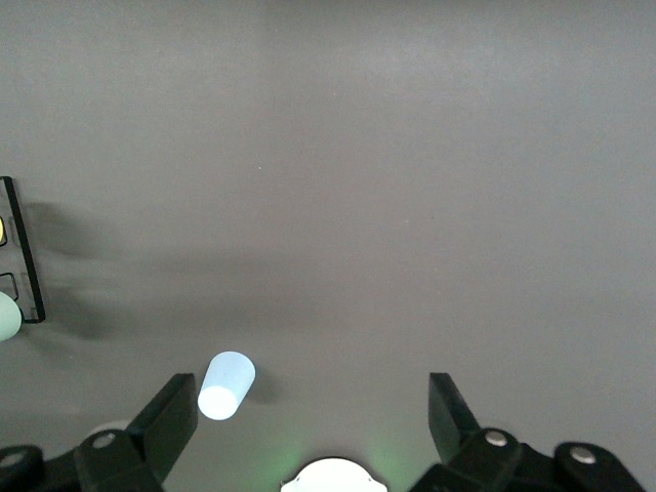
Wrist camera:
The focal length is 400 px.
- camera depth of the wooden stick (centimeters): wooden stick not visible
